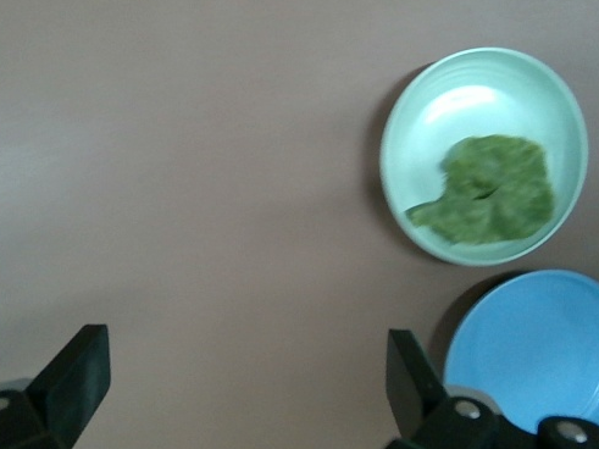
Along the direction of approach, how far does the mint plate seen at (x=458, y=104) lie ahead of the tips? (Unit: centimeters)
30.2 cm
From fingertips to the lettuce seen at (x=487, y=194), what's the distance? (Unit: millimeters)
358 mm
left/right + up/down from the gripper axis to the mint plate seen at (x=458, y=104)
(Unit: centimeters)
right by 18.3 cm, up by 10.2 cm
